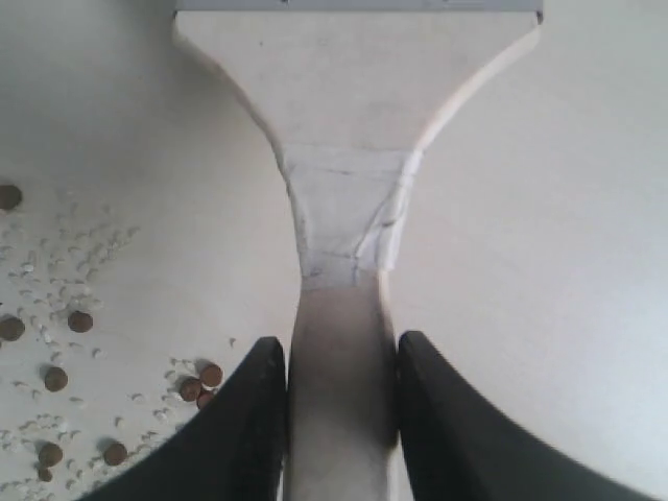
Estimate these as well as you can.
How far does the spot at (x=102, y=292) sit from the pale wooden handle at (x=350, y=136)?
About 119 mm
How far does the spot at (x=181, y=407) sit from the spot at (x=99, y=305)?
About 46 mm
How far does the spot at (x=21, y=222) sit from the spot at (x=622, y=42)?
About 201 mm
How far does the spot at (x=607, y=153) sit from the spot at (x=338, y=163)?
About 115 mm
At what distance from the camera does the pale wooden handle at (x=350, y=136) appear?
About 99 mm
How far into the scene is the spot at (x=622, y=42), counting from the camera?
About 163 mm
Is the spot at (x=338, y=163) out past 60 mm from the camera? Yes or no?
Yes
